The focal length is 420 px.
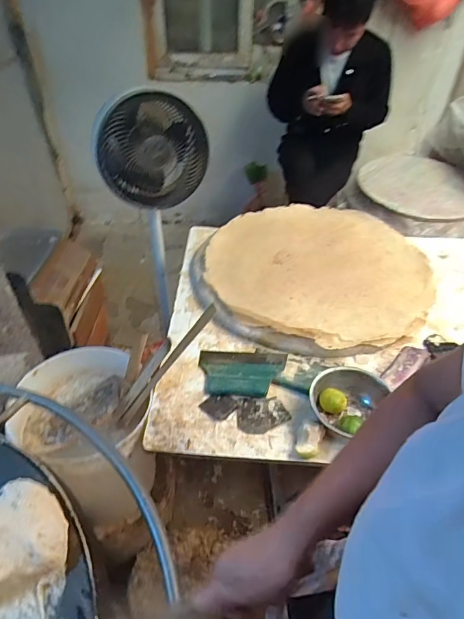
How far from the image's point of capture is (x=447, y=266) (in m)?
1.254

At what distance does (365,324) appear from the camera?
99.8 centimetres

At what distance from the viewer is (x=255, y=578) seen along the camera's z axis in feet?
1.320

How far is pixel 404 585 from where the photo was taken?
0.244 m

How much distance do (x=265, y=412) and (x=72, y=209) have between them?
205.0cm

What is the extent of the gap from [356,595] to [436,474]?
0.097 metres

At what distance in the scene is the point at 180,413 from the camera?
83.5 centimetres

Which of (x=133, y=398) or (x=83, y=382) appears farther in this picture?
(x=83, y=382)

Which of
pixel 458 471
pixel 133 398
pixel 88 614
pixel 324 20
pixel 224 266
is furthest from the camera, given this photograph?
pixel 324 20

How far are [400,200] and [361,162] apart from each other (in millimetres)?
318

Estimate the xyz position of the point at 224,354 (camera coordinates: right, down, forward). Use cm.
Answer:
(-1.6, 10.3, 96.7)

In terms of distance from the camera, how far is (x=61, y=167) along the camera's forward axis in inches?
90.42

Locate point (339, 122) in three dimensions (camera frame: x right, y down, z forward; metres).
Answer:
(0.452, -0.781, 1.764)

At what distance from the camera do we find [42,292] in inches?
52.21

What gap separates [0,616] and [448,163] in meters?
2.597

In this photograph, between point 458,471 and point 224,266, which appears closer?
point 458,471

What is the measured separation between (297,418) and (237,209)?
1.857 m

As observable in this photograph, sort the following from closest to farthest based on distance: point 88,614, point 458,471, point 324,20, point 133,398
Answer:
1. point 458,471
2. point 88,614
3. point 133,398
4. point 324,20

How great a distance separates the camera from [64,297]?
1352 mm

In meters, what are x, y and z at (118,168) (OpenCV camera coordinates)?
(-0.285, -0.354, 1.054)

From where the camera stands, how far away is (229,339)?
0.996 m

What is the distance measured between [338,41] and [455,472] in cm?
164.4

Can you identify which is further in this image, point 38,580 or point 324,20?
point 324,20
